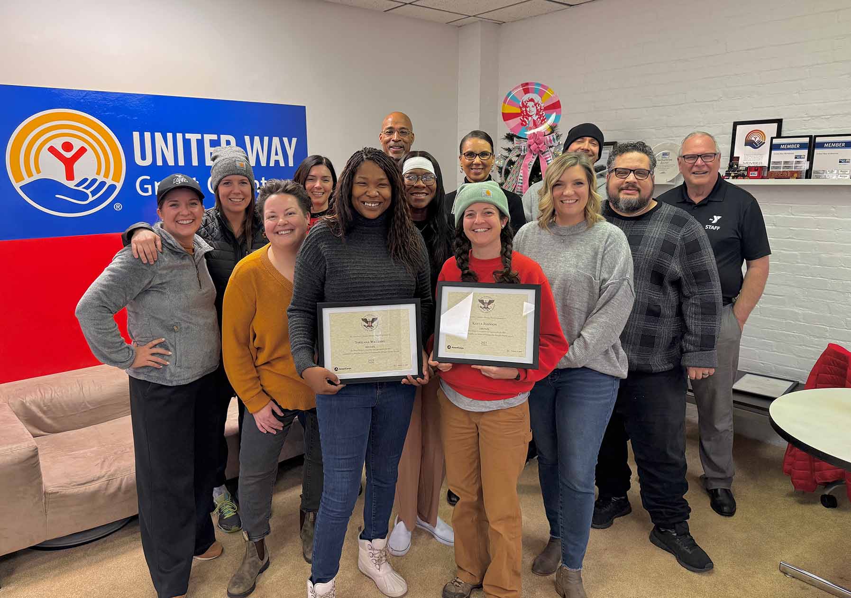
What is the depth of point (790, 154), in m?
3.717
